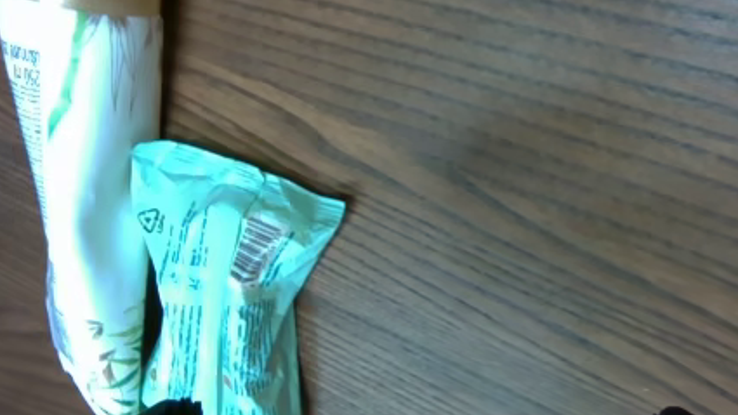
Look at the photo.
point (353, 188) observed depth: 8 inches
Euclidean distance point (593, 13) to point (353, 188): 4 inches
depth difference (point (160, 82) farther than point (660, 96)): 2 inches
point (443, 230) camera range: 8 inches
